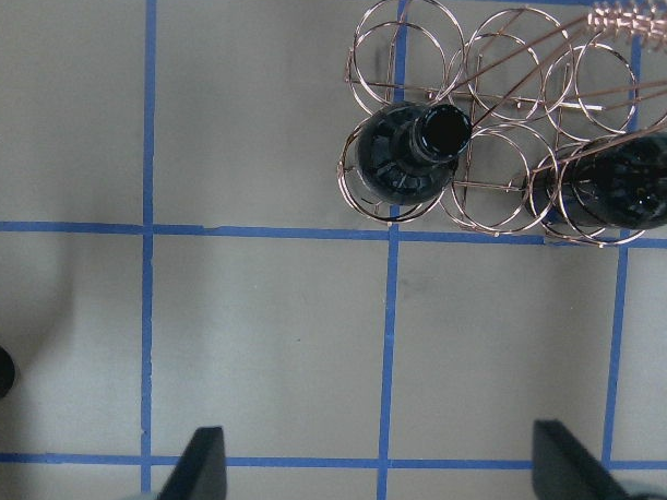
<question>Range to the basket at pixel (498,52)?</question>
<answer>Estimated at 49.5 cm.</answer>
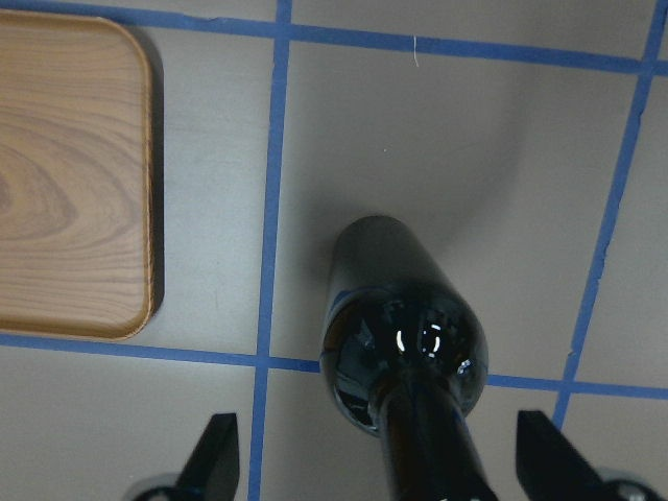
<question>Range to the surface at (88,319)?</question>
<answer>Estimated at 36.8 cm.</answer>
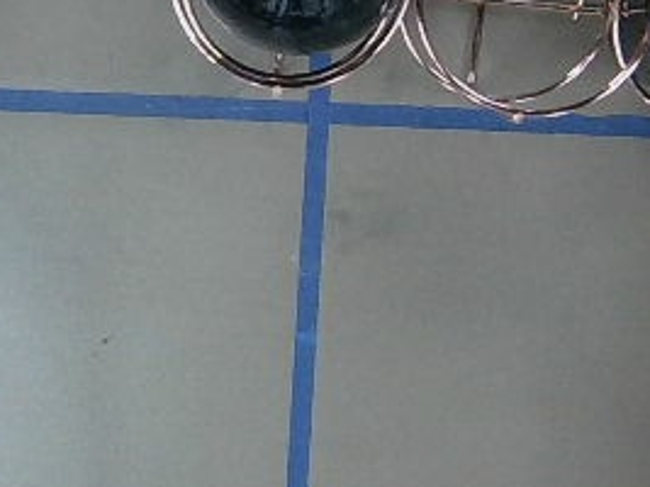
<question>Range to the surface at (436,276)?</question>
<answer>Estimated at 52.4 cm.</answer>
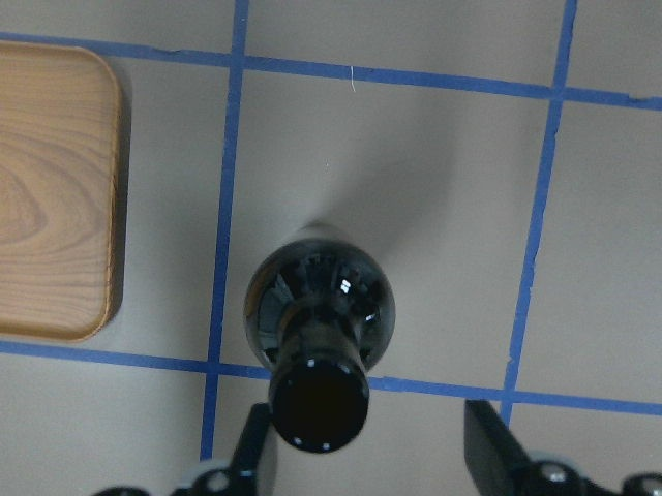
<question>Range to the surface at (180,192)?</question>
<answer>Estimated at 37.2 cm.</answer>
